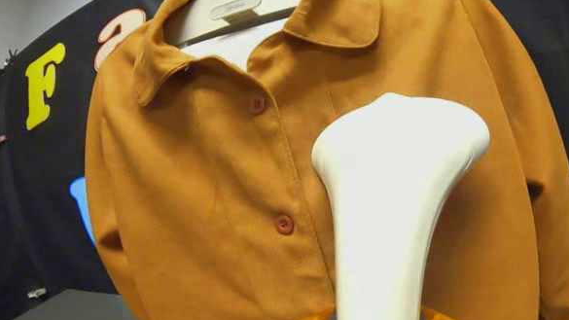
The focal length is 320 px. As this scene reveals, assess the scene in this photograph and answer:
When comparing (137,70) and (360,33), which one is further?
(137,70)

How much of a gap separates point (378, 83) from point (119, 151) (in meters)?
0.256

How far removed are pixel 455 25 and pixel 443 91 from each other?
0.071 metres

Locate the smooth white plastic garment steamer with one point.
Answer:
(386, 238)

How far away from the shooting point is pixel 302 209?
237mm

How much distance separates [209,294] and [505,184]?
0.267 meters

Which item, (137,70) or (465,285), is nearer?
(465,285)

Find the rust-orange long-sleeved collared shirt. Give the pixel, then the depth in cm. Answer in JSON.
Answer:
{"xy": [206, 200], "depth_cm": 26.2}

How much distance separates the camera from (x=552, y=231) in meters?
0.180

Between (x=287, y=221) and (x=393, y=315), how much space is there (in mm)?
145

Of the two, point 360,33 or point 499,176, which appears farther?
point 360,33

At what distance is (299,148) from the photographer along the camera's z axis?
0.241 meters

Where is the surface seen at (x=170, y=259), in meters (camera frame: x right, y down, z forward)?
(-0.111, 0.100, 0.271)

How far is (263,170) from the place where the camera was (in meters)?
0.246

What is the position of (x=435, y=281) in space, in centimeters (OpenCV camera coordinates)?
(10.7, 10.5, 20.1)

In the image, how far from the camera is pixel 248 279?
0.815 ft

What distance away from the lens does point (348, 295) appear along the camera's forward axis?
4.38 inches

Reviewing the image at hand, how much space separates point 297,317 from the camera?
0.770 ft

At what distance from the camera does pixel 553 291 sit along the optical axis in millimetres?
180
